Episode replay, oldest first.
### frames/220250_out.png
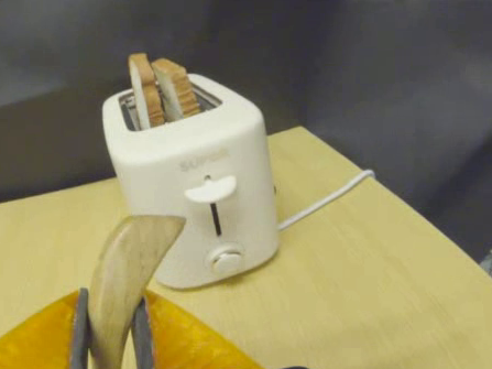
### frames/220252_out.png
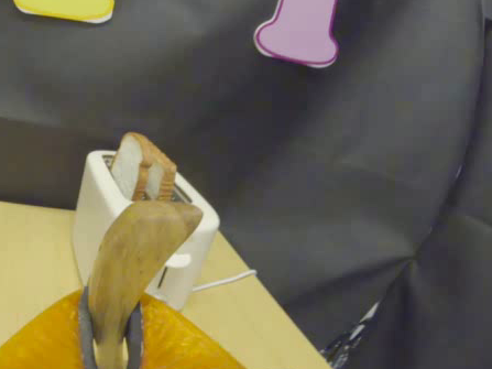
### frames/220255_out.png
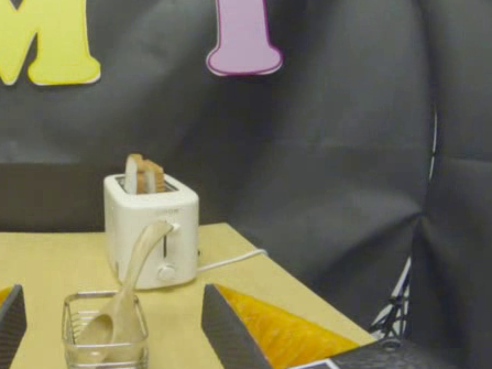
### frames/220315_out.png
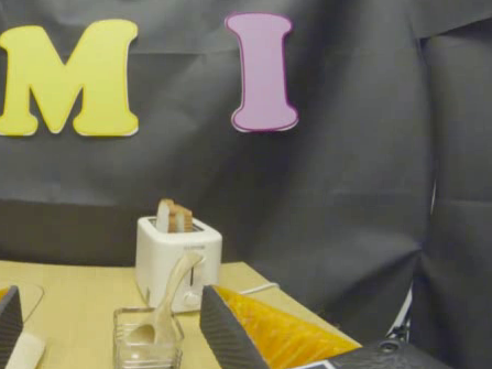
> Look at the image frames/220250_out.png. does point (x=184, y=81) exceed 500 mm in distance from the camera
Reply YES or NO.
NO
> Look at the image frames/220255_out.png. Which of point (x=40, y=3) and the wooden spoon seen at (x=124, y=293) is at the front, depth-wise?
The closer one is the wooden spoon seen at (x=124, y=293).
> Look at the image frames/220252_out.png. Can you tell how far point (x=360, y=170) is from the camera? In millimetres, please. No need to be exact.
Roughly 648 mm from the viewpoint.
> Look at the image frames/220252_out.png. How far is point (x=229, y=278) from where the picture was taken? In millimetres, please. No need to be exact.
Looks like 525 mm.
